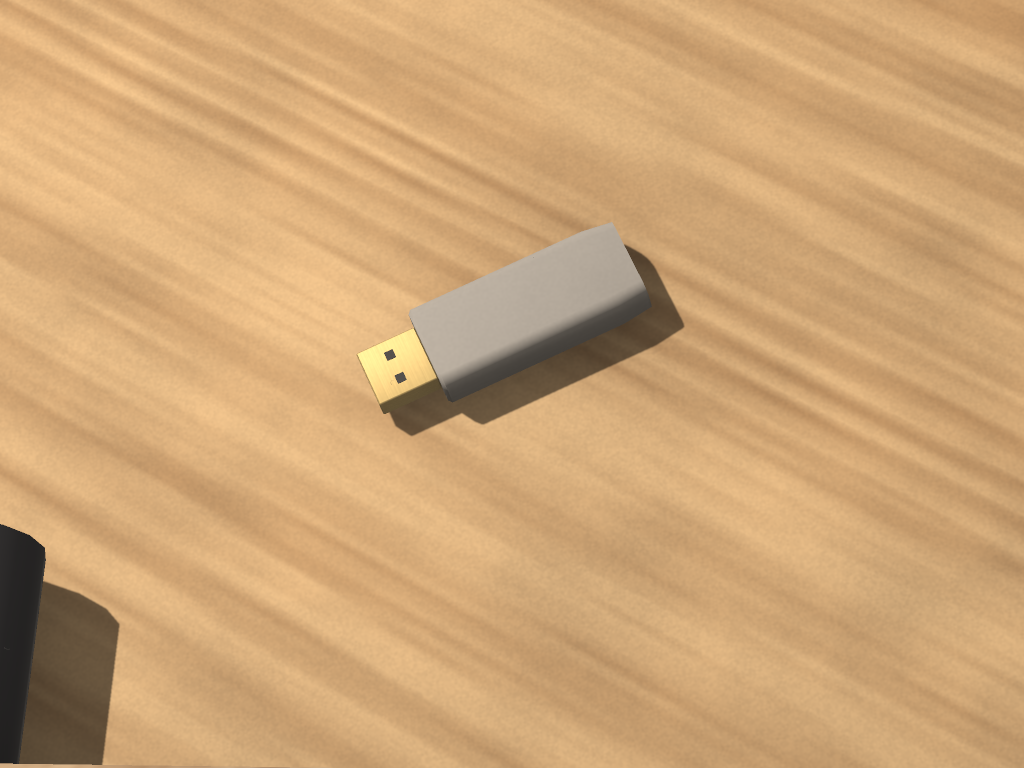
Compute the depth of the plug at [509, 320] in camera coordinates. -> 0.698 metres
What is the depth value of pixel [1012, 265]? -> 0.697 metres
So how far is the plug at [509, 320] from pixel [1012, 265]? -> 0.093 metres
